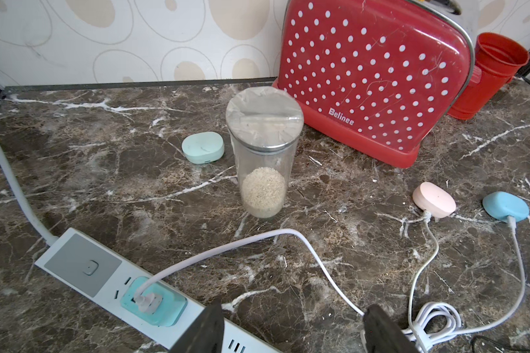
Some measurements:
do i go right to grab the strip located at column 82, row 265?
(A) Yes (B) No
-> B
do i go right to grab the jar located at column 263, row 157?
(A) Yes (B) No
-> B
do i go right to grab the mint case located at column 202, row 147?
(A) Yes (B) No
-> B
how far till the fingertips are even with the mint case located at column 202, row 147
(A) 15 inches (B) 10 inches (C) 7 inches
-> B
